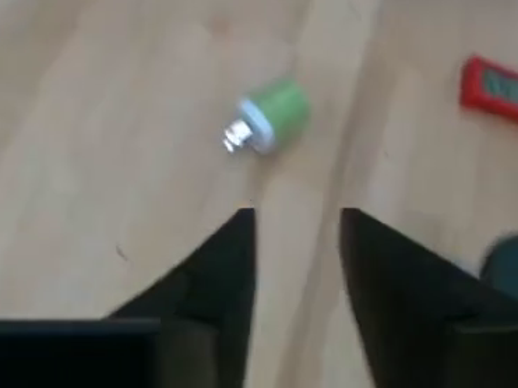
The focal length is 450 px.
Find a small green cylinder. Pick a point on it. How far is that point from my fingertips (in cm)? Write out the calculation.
Where the fingertips would meet: at (295, 223), depth ≈ 11.0 cm
Small green cylinder: at (272, 119), depth ≈ 25.5 cm
Forward = object depth − fingertip depth = 25.5 − 11.0 = 14.5 cm
Right of the fingertips ≈ 0.1 cm
Down from the fingertips ≈ -3.3 cm
Total distance = √(forward² + right² + down²) = √(14.5² + 0.1² + (-3.3)²) = 14.9 cm
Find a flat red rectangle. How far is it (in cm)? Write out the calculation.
Pixel: (508, 91)
Edges: (501, 117), (515, 71)
Size in the image = √((515 − 501)² + (117 − 71)²) = 48 px
Physical size ≈ 3.3 cm
Distance from the camera = focal length × physical size / size in the image = 450 × 3.3 / 48 = 30.9 cm
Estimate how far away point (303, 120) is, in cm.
26.4
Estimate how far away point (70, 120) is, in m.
0.269
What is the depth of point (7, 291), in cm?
23.5
